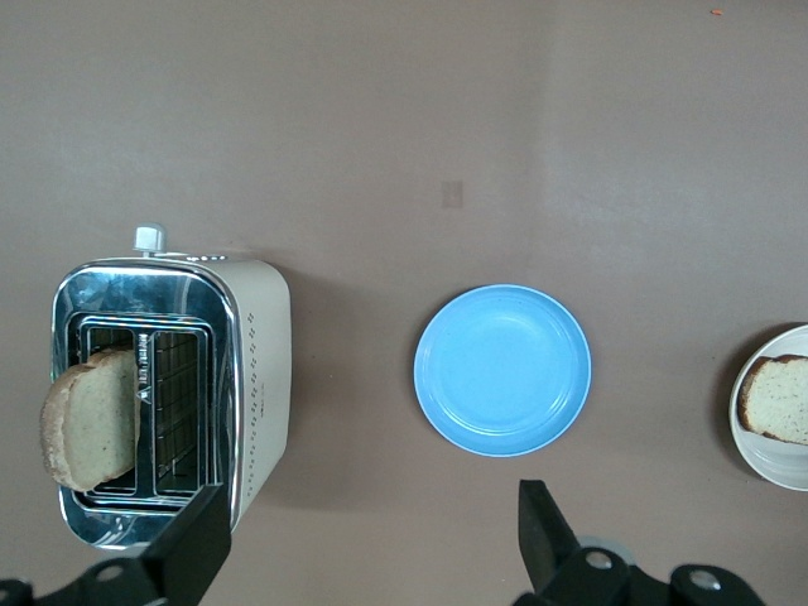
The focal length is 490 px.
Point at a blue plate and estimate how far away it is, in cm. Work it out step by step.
Pixel: (503, 360)
Edges: (414, 370), (590, 370)
Size in the image = 590 - 414 = 176 px
Real size ≈ 19.8 cm
Depth = focal length × real size / size in the image = 490 × 19.8 / 176 = 55.1 cm
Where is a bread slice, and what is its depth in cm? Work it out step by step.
Pixel: (91, 415)
Edges: (89, 359), (89, 489)
Size in the image = 489 - 359 = 130 px
Real size ≈ 10.0 cm
Depth = focal length × real size / size in the image = 490 × 10.0 / 130 = 37.7 cm
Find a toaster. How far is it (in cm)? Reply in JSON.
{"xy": [203, 321], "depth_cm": 38.1}
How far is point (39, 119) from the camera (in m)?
0.539
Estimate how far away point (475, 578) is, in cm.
60.3
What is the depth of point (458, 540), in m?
0.597
